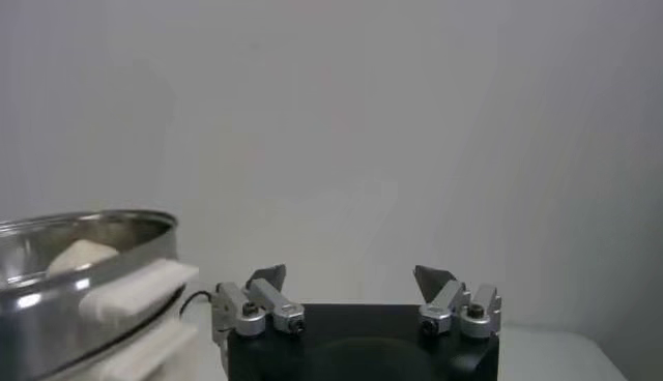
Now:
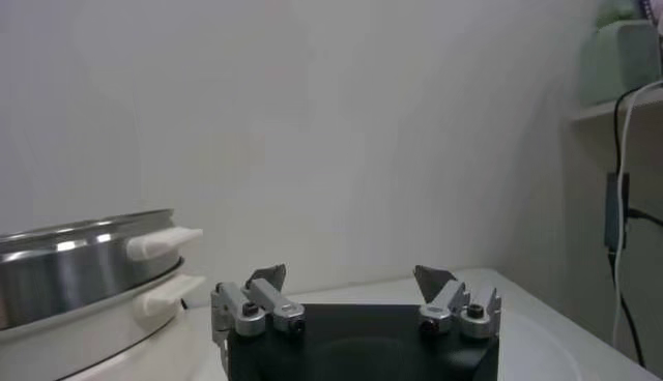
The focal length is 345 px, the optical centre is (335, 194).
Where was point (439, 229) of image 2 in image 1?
[529, 273]
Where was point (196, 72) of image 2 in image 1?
[240, 34]
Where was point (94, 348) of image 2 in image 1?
out of view
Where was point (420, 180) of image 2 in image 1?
[513, 205]
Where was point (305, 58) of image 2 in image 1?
[378, 22]
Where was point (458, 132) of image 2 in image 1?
[586, 145]
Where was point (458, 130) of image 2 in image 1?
[586, 144]
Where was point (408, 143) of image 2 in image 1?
[506, 153]
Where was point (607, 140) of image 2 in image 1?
out of view
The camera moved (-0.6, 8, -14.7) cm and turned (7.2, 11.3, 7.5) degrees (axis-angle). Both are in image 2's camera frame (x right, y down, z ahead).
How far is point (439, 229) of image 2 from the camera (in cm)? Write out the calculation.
Match in image 1: (529, 273)
Lens distortion: small
Corrected for the turn = (529, 273) rotated by (-7.2, -11.3, -7.5) degrees = (463, 290)
Disparity in y = 290 − 229 = 61 px
Pixels from centre = 290 − 194 = 96 px
Depth = (focal length × move down − pixels from centre × move ahead) ÷ disparity = (345 × 8 − 96 × (-14.7)) ÷ 61 = (2760 − (-1411.2)) ÷ 61 = 4171.2 ÷ 61 = 68.4 cm
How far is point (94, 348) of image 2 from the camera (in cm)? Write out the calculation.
Match in image 1: out of view, so can't triangulate
Depth by eye ≈ 31.1 cm
